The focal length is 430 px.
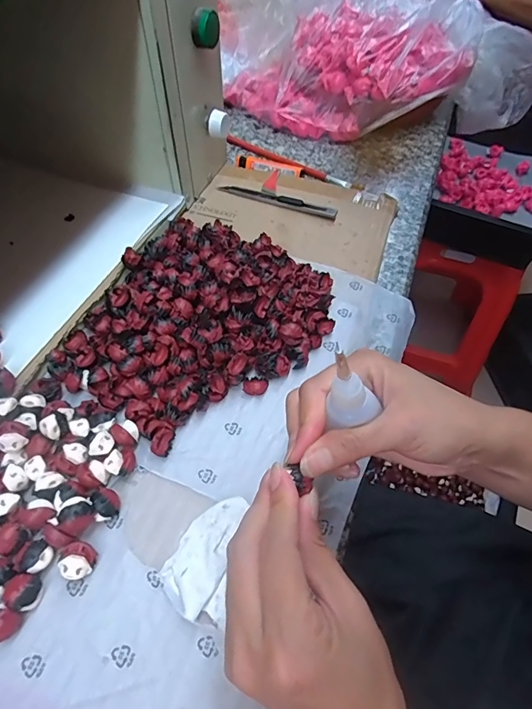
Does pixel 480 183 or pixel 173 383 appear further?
pixel 480 183

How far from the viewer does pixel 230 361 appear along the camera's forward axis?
321 millimetres

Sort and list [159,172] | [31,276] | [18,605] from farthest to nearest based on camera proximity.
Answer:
[159,172] > [31,276] > [18,605]

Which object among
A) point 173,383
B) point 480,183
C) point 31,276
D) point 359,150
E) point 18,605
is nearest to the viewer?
point 18,605

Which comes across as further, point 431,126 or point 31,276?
point 431,126

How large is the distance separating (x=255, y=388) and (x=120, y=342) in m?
0.108

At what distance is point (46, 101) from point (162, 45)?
133 mm

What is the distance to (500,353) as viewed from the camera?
109.8 centimetres

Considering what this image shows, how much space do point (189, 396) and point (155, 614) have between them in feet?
0.443

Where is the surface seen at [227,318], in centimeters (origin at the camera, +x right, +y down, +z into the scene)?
(-3.0, -2.8, 33.2)

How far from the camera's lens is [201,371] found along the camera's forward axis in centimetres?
32.1

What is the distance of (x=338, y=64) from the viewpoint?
507 millimetres

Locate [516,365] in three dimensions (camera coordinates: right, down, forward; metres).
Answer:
(0.644, 0.028, 1.094)

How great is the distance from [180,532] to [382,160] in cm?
48.8

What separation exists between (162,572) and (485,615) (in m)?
0.222

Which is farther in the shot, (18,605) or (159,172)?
(159,172)

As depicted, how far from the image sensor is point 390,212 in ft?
1.517

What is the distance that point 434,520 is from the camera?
1.227ft

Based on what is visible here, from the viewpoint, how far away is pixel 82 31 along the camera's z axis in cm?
33.7

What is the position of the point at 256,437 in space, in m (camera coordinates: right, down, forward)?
(-0.007, 0.061, 0.310)

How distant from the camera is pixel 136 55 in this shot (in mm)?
341

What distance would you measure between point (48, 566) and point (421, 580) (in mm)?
284

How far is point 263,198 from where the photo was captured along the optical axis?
0.462 m
